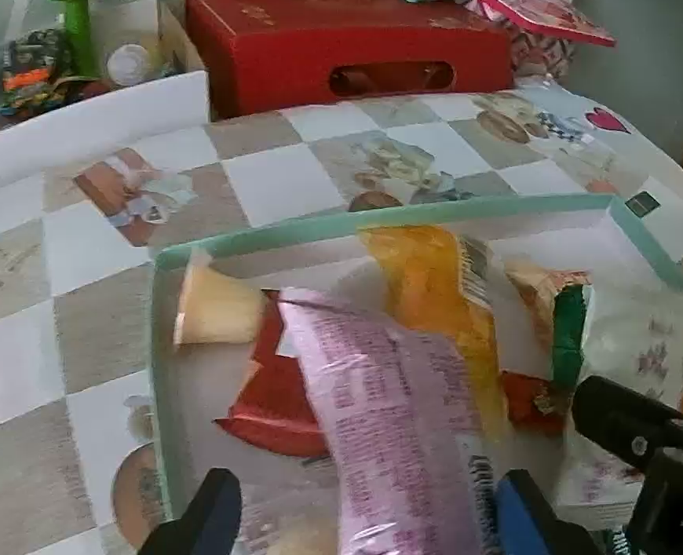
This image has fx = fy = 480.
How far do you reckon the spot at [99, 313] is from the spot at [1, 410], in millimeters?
73 millimeters
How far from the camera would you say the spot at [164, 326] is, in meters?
0.205 meters
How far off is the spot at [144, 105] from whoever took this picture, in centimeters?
33.9 centimeters
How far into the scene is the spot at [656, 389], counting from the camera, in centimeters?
13.7 centimeters
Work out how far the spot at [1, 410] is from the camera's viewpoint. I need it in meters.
0.189 meters
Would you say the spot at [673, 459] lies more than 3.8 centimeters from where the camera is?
yep
